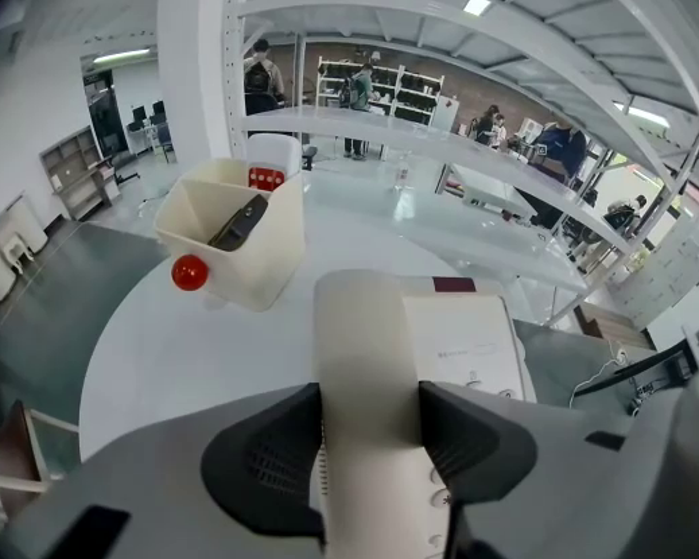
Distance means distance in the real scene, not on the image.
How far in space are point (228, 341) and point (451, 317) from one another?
19.8 cm

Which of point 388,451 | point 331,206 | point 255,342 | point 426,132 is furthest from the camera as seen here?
point 331,206

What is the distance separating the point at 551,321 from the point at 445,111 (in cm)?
543.3

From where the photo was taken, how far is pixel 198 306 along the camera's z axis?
0.650 feet

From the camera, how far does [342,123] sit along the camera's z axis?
1.984 feet

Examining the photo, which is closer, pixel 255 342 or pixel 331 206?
pixel 255 342

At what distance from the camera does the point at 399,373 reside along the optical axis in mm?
88

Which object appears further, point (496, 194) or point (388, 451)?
point (496, 194)

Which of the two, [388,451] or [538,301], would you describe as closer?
[388,451]

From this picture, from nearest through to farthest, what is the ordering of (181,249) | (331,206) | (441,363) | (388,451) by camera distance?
(388,451) → (441,363) → (181,249) → (331,206)

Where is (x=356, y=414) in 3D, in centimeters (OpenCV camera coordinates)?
(0.2, 6.0, 8.0)

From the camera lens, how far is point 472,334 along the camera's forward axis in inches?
4.98

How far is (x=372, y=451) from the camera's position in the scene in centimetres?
7.4

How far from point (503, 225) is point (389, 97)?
5006 millimetres

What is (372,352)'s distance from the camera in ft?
0.301

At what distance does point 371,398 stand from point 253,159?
21.0 centimetres

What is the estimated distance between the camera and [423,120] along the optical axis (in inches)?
165.42

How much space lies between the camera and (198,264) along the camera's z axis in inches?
6.06

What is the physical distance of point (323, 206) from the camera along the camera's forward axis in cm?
99.5

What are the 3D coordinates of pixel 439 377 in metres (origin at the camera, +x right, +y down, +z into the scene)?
(0.056, 0.062, 0.113)

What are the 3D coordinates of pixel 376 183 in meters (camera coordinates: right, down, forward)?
(0.166, -0.619, 1.242)

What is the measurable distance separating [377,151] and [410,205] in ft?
12.331

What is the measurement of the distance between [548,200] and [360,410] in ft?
3.238
